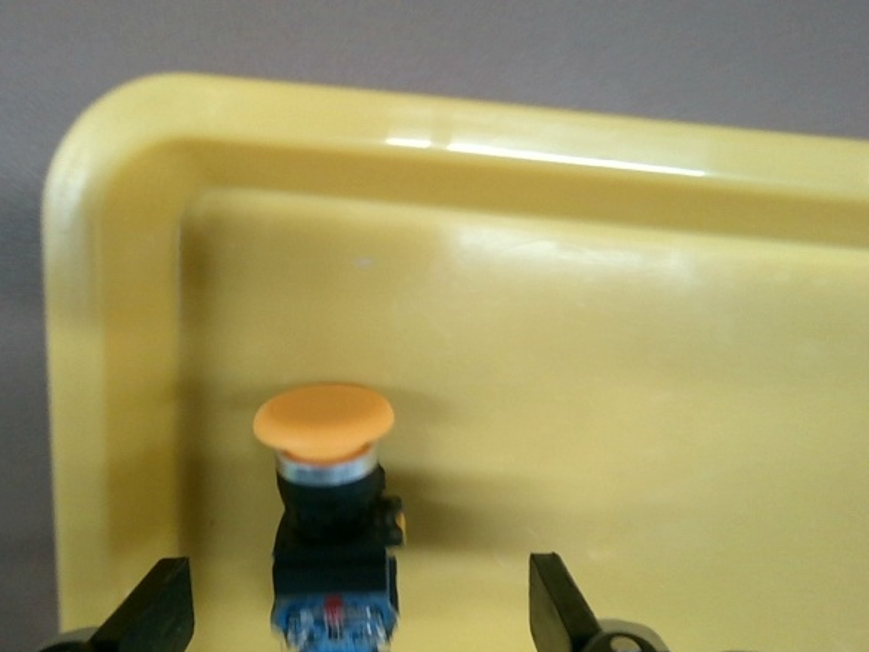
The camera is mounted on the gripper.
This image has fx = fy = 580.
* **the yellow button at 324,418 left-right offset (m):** left: 0.010
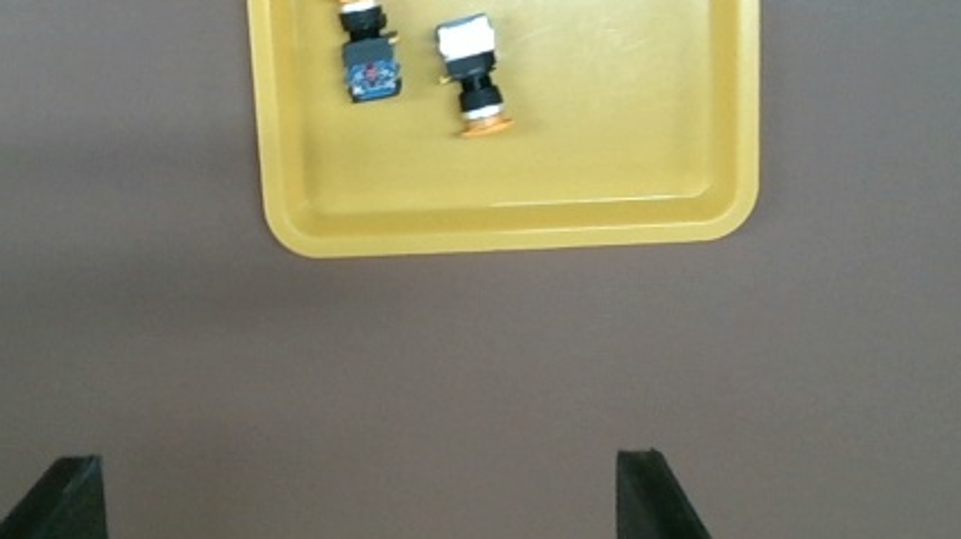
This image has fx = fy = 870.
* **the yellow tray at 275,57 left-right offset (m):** left: 0.081
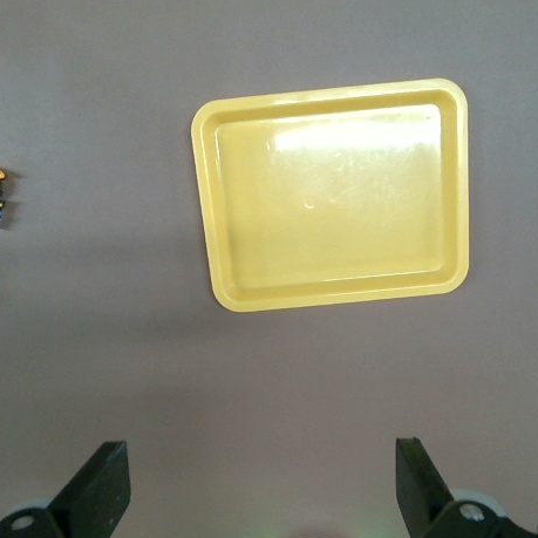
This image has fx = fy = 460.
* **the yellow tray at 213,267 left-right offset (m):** left: 0.086
